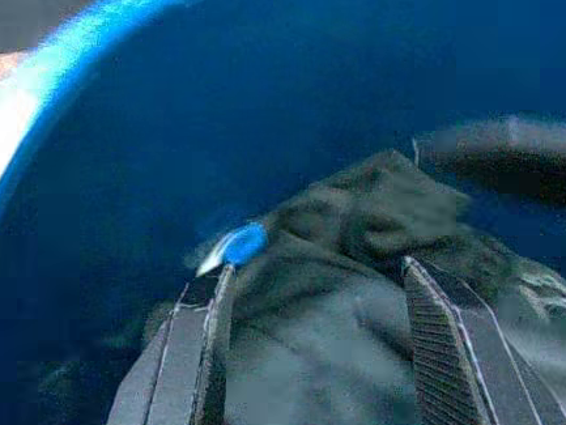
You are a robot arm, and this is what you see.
From where this photo was taken, how far away is the spot at [475, 233]? Roughly is fine. -> 28 centimeters.
Give me the range from the camera to the dark garment @ [352, 334]. Roughly is fine. -> 21 centimeters.
For this image, determine the depth of the spot at [239, 220]. Roughly is fine. -> 28 centimeters.
How do the spot at [277, 239] and the spot at [353, 293] compare, which is closer to the camera? -> The spot at [353, 293].
The spot at [262, 200] or the spot at [455, 378], which one's closer? -> The spot at [455, 378].
